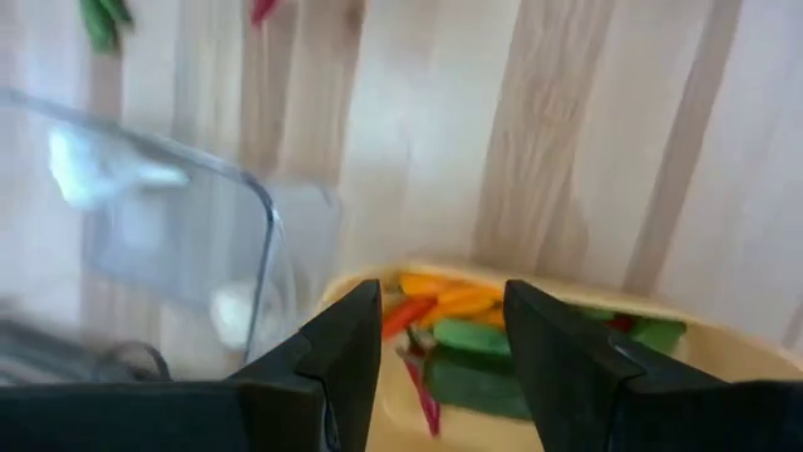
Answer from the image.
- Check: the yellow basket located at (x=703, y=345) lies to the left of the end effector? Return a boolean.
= False
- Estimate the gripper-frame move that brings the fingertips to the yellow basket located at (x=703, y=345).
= 144 mm to the right, then 72 mm down, then 79 mm forward
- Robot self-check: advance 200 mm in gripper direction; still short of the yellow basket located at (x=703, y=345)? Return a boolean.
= False
